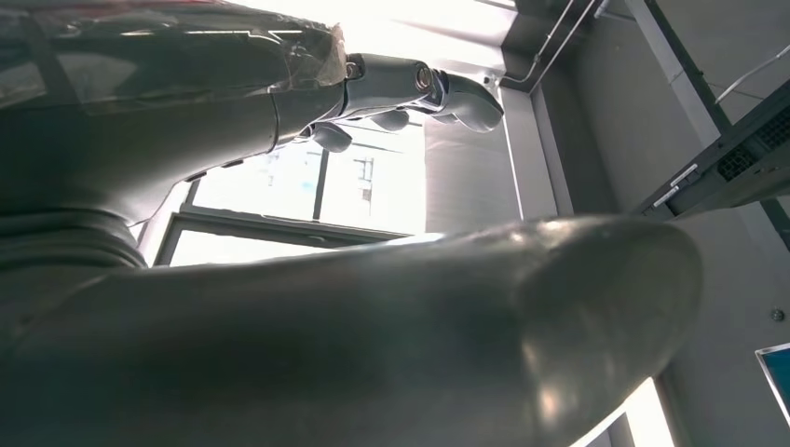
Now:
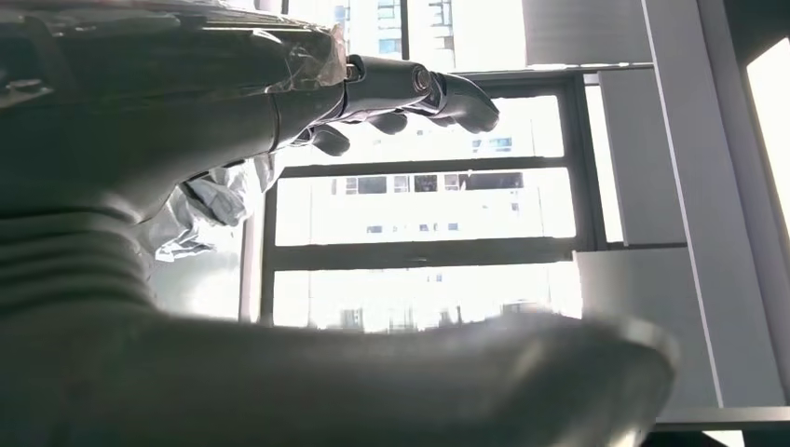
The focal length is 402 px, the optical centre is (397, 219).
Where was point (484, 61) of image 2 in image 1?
[384, 223]
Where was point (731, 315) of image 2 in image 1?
out of view
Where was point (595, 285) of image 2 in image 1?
out of view
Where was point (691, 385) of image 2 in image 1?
out of view
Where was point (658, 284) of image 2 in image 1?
out of view
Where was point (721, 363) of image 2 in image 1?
out of view
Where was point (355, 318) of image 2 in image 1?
out of view
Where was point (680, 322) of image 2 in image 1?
out of view
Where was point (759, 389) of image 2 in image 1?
out of view
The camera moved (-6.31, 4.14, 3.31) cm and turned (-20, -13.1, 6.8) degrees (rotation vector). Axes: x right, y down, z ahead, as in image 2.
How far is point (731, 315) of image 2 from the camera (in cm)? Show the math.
In image 1: out of view, so can't triangulate
Depth by eye ≈ 161.5 cm
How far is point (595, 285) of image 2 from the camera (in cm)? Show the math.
In image 1: out of view, so can't triangulate
Depth by eye ≈ 175.8 cm
